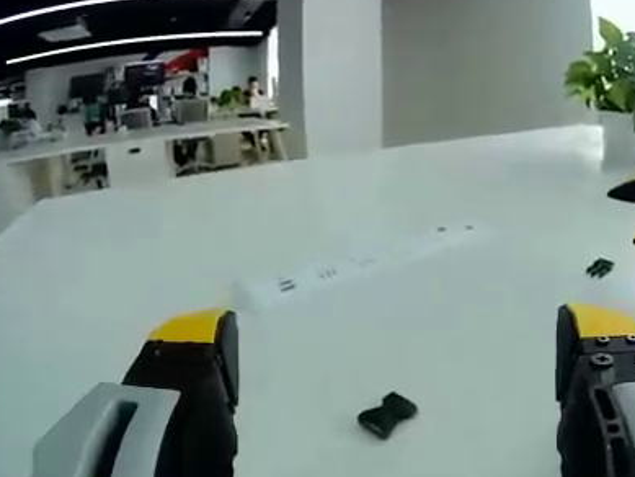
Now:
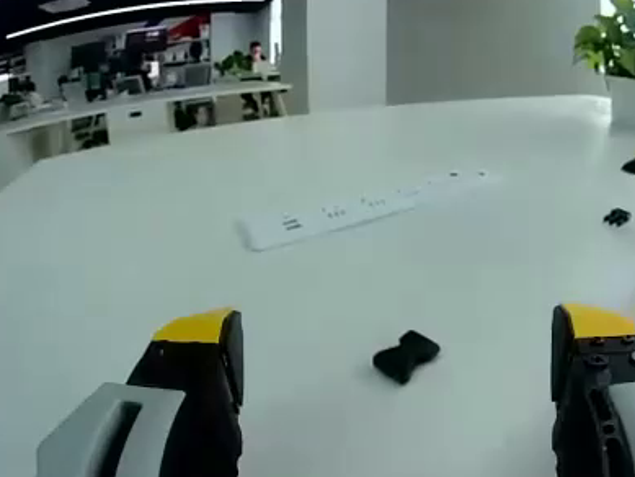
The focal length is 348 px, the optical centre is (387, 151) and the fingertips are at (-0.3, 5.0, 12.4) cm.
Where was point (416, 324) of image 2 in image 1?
[398, 386]
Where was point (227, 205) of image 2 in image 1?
[224, 261]
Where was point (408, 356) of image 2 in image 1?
[388, 417]
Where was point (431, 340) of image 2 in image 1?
[410, 401]
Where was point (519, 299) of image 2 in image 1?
[504, 353]
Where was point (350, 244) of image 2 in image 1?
[340, 303]
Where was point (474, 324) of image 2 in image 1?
[453, 383]
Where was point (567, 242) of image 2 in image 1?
[552, 288]
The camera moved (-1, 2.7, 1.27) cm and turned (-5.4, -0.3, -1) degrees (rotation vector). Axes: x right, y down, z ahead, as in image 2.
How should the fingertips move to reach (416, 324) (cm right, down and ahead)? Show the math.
Same point in image 1: (398, 386)
Lens distortion: too large to triangulate
Depth by eye ≈ 17.2 cm
Right of the camera ≈ 1.6 cm
Down from the camera ≈ 9.4 cm
Offset = (right, down, depth) - fingertips = (1.6, 9.4, 17.2) - (-0.3, 5.0, 12.4) = (1.9, 4.4, 4.8) cm
Is that point where the fingertips would close? no
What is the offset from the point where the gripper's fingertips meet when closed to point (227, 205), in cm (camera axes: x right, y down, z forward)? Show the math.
Same point in image 1: (224, 261)
Lens distortion: too large to triangulate
Depth by eye ≈ 32.3 cm
Right of the camera ≈ -16.2 cm
Down from the camera ≈ 5.5 cm
Offset = (right, down, depth) - fingertips = (-16.2, 5.5, 32.3) - (-0.3, 5.0, 12.4) = (-15.9, 0.5, 19.9) cm
Is that point where the fingertips would close? no
